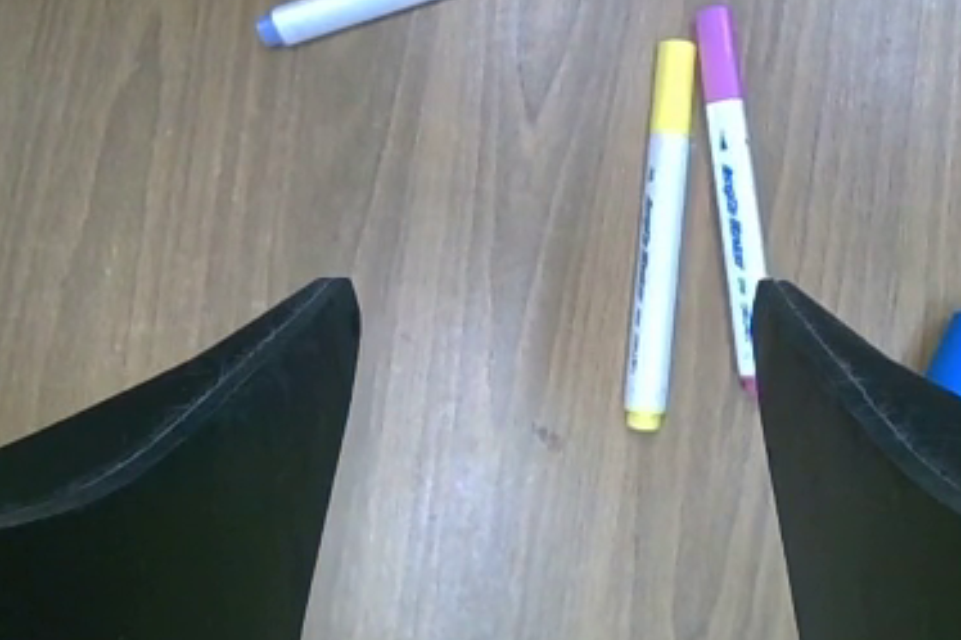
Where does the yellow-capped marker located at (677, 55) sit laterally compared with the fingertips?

Roughly 1.3 inches right for the yellow-capped marker located at (677, 55).

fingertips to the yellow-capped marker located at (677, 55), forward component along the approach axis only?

Approx. 6.0 inches.

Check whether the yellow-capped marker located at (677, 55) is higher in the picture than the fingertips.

Yes.

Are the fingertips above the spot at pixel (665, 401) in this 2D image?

Yes.

